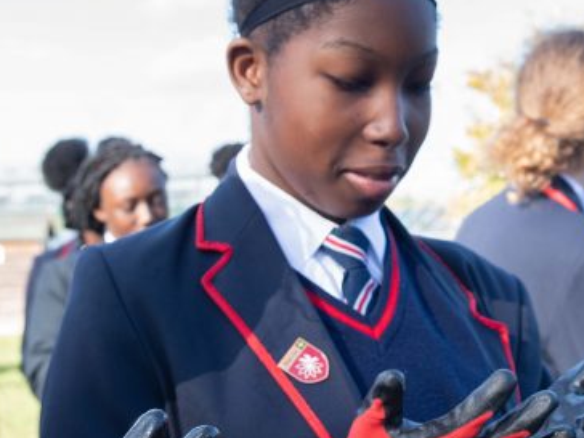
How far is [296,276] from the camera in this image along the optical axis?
1791 mm

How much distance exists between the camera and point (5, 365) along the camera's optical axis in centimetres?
1383

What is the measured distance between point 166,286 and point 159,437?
0.43m

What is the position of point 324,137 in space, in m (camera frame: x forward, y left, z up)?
(1.77, -0.05, 0.12)

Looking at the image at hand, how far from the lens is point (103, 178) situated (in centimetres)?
585

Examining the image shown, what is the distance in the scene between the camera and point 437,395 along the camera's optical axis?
5.65ft

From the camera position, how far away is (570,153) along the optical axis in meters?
3.39

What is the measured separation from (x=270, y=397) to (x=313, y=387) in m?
0.06

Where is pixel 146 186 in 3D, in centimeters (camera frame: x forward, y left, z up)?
(571, 65, 14)

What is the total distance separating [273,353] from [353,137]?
1.06 ft

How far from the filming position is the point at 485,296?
78.4 inches

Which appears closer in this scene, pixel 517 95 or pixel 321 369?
pixel 321 369

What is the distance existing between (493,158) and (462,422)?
6.95ft

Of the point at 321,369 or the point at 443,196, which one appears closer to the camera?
the point at 321,369

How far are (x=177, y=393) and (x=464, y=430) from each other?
456 mm

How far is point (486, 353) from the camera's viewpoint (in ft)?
6.09

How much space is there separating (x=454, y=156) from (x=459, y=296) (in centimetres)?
936

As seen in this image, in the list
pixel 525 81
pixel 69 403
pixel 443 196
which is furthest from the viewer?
pixel 443 196

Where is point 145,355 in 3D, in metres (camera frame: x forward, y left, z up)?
(1.68, 0.19, -0.18)

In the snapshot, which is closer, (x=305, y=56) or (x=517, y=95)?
(x=305, y=56)

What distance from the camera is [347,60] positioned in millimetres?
1742

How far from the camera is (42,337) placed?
16.9 ft

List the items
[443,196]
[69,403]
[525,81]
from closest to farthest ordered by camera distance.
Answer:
[69,403]
[525,81]
[443,196]
